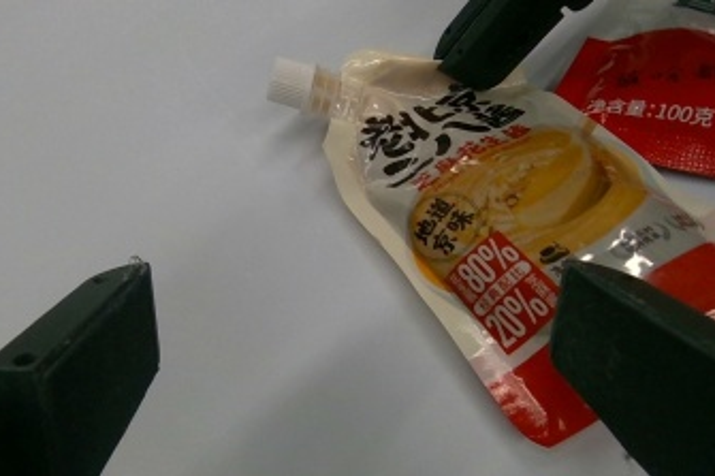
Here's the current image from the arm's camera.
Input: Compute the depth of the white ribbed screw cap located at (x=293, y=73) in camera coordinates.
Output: ~192 millimetres.
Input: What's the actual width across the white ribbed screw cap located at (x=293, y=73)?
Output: ~16 millimetres.
